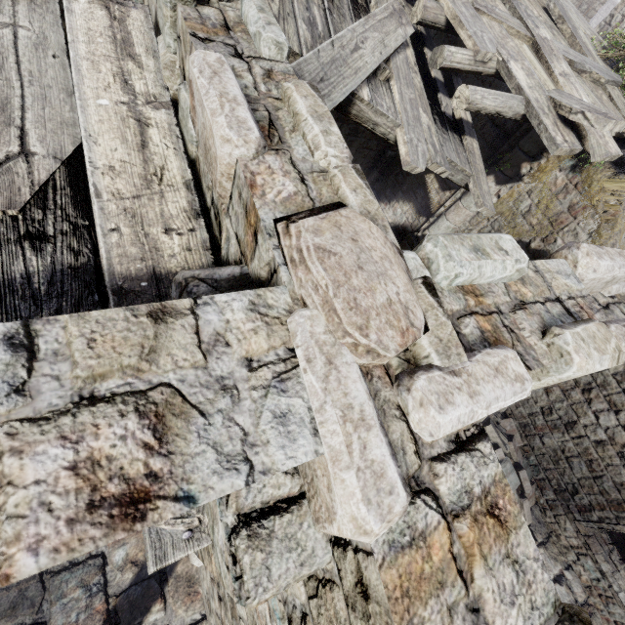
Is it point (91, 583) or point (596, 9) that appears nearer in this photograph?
point (91, 583)

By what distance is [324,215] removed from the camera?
1.33 meters

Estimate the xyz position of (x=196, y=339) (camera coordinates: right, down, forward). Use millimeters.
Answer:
(-366, 85, 989)

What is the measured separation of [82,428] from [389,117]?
4951 millimetres

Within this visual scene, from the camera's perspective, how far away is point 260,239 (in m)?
1.35

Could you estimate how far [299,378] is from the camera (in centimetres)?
105

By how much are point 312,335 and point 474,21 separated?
7.14m

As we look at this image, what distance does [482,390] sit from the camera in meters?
1.17

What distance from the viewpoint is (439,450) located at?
1104 mm

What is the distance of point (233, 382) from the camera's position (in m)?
0.97

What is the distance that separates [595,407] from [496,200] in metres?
6.23

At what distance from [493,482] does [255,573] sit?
88 cm

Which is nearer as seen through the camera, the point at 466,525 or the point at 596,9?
the point at 466,525

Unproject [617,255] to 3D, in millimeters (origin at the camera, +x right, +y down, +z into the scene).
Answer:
(2249, -421, 2303)

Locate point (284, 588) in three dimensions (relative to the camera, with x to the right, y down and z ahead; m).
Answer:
(-0.09, 0.94, 1.06)

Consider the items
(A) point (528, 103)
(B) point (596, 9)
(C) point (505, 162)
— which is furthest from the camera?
(B) point (596, 9)

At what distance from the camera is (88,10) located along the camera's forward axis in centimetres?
222

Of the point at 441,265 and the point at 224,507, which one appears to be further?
the point at 441,265

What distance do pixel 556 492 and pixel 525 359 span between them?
11.2 metres

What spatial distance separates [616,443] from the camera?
25.9ft

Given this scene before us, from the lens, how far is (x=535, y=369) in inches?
58.9

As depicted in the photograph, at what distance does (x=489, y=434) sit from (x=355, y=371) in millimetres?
9946

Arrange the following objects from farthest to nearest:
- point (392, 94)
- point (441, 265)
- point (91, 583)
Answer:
point (91, 583), point (392, 94), point (441, 265)
